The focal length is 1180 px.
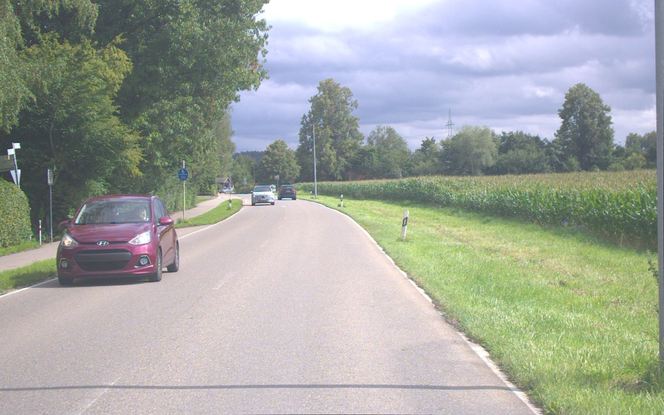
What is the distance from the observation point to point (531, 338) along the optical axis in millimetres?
11792

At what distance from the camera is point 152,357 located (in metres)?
10.7

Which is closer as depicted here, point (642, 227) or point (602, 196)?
point (642, 227)

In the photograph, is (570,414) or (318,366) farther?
(318,366)

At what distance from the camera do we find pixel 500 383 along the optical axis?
9.35 metres

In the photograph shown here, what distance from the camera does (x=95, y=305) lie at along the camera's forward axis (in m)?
15.9

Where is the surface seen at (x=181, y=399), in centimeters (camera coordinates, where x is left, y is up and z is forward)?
(107, -141, 853)

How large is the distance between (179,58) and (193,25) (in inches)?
142

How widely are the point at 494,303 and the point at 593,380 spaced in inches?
232

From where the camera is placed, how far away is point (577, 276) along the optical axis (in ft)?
70.1

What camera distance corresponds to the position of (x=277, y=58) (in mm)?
61037

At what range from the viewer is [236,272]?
70.4 feet

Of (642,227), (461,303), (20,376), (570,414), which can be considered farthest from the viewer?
(642,227)

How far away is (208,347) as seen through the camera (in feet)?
37.5

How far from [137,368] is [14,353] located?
1.80 m

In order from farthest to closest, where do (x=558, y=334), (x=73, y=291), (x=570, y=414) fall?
(x=73, y=291), (x=558, y=334), (x=570, y=414)

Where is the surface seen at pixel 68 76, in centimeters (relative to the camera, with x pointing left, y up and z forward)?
(878, 425, 3989)

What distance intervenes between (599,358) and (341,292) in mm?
7414

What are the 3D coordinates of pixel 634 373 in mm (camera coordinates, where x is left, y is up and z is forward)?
(-2534, -1407, 9859)

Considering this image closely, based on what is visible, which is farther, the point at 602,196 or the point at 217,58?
the point at 217,58

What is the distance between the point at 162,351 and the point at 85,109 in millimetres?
38517

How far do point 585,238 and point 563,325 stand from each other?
21214 mm

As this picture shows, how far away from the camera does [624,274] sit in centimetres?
2167
